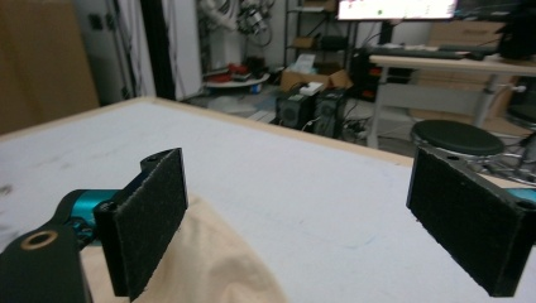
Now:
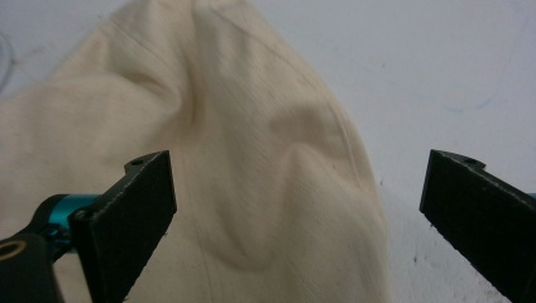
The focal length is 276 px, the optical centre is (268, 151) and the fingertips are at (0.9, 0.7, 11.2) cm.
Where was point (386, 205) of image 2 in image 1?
out of view
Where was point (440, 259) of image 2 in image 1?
out of view
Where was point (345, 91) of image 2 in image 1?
[275, 243]
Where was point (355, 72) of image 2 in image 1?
[282, 229]
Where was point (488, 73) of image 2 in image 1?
[371, 219]
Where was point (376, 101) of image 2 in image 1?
[296, 248]
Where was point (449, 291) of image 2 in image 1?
out of view
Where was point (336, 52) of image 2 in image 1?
[269, 216]
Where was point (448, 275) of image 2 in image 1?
out of view
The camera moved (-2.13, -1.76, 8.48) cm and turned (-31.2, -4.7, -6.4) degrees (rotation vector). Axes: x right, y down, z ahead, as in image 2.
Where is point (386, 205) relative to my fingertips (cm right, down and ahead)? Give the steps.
Same point in image 1: out of view, so can't triangulate
Depth by eye: about 14.9 cm
Right of the camera = (x - centre x) * depth / focal length = (386 - 268) * 14.9 / 276 = 6.4 cm
Down from the camera = (y - centre y) * depth / focal length = (205 - 151) * 14.9 / 276 = 2.9 cm
From the fingertips = (right, down, depth) - fingertips = (6.4, 2.9, 14.9) - (0.9, 0.7, 11.2) = (5.5, 2.2, 3.7) cm
Between the fingers? no
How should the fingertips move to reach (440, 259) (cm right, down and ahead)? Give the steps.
Same point in image 1: out of view, so can't triangulate
Depth by eye: about 13.6 cm
Right of the camera = (x - centre x) * depth / focal length = (440 - 268) * 13.6 / 276 = 8.5 cm
Down from the camera = (y - centre y) * depth / focal length = (259 - 151) * 13.6 / 276 = 5.3 cm
From the fingertips = (right, down, depth) - fingertips = (8.5, 5.3, 13.6) - (0.9, 0.7, 11.2) = (7.6, 4.6, 2.4) cm
Between the fingers? no
